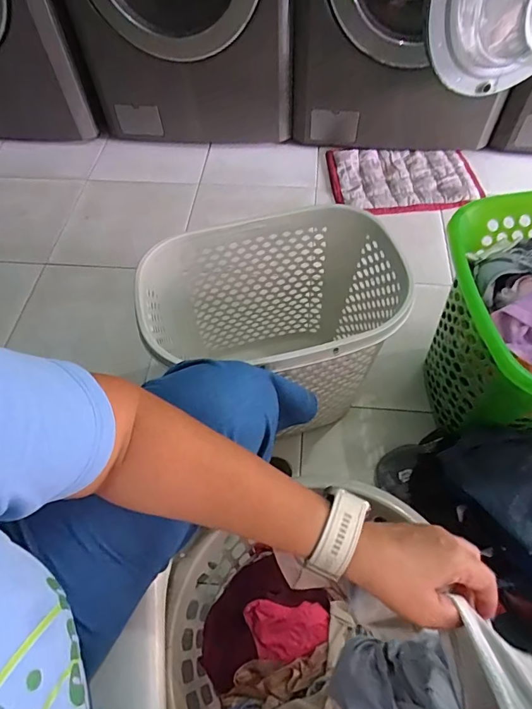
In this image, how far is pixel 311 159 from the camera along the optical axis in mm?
1548

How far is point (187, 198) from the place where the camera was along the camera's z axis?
1.485 meters

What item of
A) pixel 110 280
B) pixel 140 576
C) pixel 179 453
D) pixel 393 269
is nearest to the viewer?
pixel 179 453

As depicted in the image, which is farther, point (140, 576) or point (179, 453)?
point (140, 576)

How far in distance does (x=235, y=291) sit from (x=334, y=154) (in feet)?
2.876

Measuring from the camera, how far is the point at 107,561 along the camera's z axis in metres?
0.389

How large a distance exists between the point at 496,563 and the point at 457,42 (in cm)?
115.6

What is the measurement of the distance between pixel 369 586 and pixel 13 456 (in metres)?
0.269

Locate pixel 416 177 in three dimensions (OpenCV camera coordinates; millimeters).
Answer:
(501, -588, 1454)

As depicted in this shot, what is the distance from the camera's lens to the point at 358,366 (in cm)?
76.9

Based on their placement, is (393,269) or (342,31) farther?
(342,31)

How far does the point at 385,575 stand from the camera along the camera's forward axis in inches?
13.14

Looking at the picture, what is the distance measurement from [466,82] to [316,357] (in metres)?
0.997

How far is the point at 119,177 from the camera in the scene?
1506mm

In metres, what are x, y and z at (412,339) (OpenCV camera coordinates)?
(0.381, -0.040, 1.139)

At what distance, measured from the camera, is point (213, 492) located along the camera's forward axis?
348 millimetres

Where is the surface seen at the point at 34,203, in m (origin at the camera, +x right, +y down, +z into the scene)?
(-0.799, -0.520, 1.508)

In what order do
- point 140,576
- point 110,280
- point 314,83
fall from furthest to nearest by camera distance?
point 314,83 > point 110,280 > point 140,576

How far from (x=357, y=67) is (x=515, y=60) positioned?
44.8cm

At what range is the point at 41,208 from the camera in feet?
4.921

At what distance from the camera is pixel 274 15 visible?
1.344 metres

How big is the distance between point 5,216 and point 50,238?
8.77 inches
